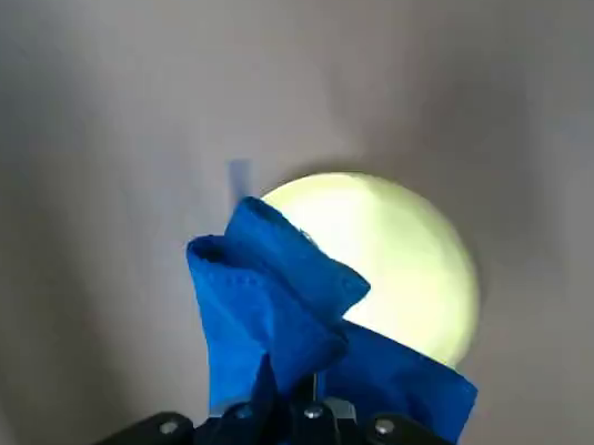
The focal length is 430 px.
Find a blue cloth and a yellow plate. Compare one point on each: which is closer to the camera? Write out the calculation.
Blue cloth: at (274, 297), depth ≈ 13.1 cm
Yellow plate: at (365, 220), depth ≈ 30.5 cm
Comparison: 13.1 < 30.5
Closer: blue cloth
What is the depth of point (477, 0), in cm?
25.8
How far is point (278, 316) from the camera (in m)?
0.13
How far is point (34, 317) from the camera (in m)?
0.40
